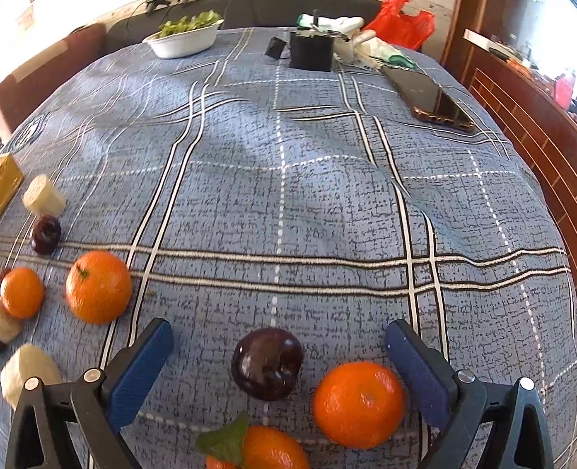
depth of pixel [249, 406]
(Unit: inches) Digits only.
3.5

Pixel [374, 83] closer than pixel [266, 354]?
No.

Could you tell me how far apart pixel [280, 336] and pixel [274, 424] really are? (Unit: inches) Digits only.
1.6

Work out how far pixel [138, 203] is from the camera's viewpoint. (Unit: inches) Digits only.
5.9

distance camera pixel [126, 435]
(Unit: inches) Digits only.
2.8

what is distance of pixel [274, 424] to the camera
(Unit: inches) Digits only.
3.3

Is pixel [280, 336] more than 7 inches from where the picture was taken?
No.

